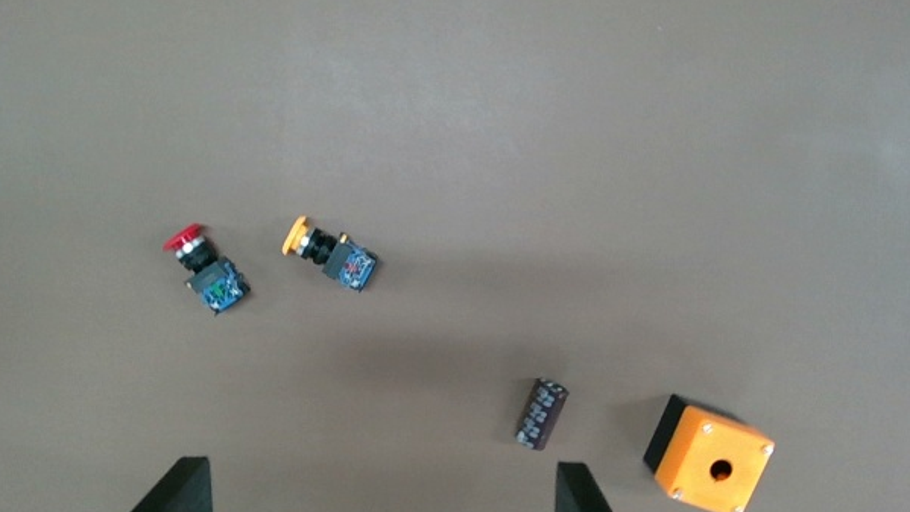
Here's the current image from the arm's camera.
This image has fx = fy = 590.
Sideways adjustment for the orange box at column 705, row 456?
Roughly 10.2in right for the orange box.
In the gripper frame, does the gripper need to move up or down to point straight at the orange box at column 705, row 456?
It's down.
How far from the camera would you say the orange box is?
Close to 20.3in.
